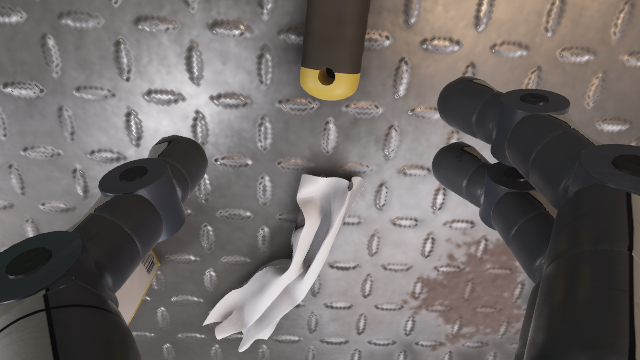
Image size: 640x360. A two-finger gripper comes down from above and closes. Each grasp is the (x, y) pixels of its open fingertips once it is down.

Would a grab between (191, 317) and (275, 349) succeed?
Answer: No

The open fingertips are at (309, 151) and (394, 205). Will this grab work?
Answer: No

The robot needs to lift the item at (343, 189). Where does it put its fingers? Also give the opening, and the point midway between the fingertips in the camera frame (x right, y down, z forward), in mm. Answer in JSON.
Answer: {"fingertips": [[253, 248], [321, 281]], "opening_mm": 57, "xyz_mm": [-23, 62, 275]}

